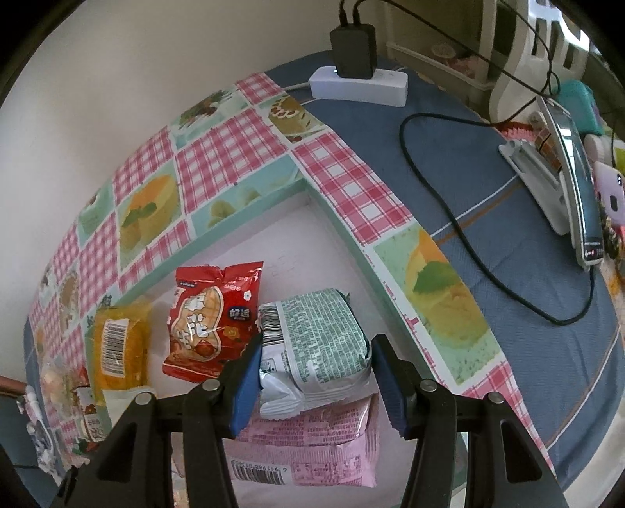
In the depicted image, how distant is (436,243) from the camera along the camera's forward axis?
0.157 meters

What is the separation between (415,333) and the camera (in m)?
0.141

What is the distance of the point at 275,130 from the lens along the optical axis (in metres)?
0.226

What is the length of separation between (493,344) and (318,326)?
0.123m

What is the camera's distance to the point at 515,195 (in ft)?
0.504

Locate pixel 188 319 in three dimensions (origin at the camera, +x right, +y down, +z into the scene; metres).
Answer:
(-0.075, 0.026, 0.125)

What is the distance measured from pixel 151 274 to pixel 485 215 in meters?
0.278

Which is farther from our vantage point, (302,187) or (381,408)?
(302,187)

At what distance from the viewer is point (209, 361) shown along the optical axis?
0.426 ft

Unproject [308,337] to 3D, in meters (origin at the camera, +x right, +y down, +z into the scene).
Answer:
(-0.004, 0.028, 0.107)

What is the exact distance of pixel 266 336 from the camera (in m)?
0.110

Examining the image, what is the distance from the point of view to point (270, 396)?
0.095 meters

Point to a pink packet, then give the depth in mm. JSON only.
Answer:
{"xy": [309, 453], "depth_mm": 98}

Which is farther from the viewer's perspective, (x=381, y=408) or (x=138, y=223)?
(x=138, y=223)

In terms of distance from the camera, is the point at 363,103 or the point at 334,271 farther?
the point at 363,103

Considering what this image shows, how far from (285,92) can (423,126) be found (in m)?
0.181

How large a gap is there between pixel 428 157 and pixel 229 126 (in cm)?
23.2

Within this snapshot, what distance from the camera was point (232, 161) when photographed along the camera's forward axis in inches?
8.72
